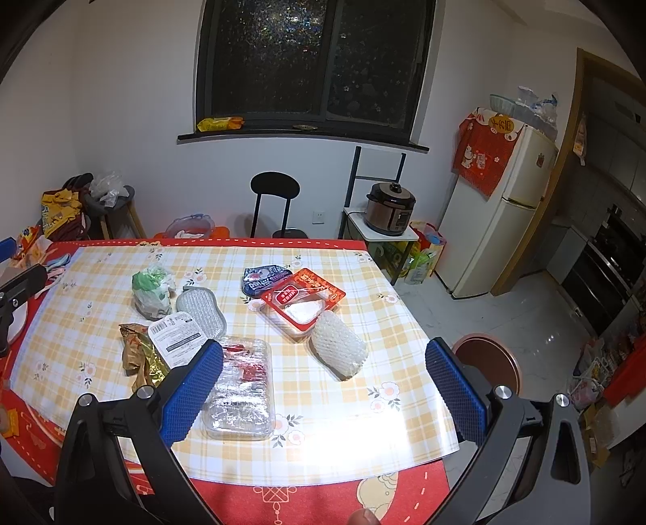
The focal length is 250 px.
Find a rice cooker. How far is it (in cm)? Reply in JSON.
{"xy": [389, 208], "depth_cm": 131.2}
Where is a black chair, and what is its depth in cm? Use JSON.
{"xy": [275, 184], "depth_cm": 111.9}
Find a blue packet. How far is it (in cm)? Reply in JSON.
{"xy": [262, 279], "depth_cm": 58.7}
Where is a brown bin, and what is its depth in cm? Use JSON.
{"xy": [486, 362], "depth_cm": 59.0}
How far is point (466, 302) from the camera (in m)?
1.718
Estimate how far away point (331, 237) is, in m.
1.834
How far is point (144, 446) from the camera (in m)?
0.041
